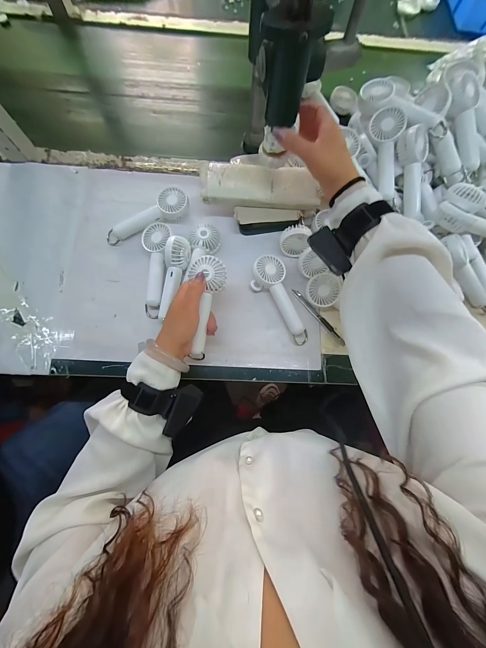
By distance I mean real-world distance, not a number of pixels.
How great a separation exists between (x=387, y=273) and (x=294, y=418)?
0.550m

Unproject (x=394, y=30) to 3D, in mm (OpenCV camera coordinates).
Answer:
(406, -788, 658)

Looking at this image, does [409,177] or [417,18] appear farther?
[417,18]

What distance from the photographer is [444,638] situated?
0.125 m

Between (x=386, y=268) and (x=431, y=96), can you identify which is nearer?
(x=386, y=268)

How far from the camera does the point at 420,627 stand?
0.413 ft

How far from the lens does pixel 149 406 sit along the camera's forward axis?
1.025ft

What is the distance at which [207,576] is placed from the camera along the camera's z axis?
0.548 ft

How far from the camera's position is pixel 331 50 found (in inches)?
11.24

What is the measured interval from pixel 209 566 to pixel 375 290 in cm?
30.7

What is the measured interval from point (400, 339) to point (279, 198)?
313mm

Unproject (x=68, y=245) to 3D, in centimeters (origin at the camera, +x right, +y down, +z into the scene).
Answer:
(-32.4, -14.6, 45.7)

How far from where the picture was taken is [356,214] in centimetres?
31.2

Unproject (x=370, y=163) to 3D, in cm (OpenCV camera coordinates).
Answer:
(23.1, -29.0, 44.3)

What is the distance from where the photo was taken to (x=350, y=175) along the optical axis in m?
0.318

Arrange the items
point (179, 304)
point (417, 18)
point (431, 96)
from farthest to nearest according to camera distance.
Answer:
point (417, 18) > point (431, 96) > point (179, 304)

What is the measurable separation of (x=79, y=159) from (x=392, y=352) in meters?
0.666

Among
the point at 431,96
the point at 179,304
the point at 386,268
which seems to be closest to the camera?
the point at 386,268

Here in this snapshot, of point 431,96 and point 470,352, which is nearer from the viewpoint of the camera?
point 470,352

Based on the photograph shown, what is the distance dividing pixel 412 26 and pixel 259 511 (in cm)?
118.4

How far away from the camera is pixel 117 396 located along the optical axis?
31.6cm

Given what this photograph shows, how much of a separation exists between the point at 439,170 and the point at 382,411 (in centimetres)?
44.2

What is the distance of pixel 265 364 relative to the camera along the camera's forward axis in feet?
1.380
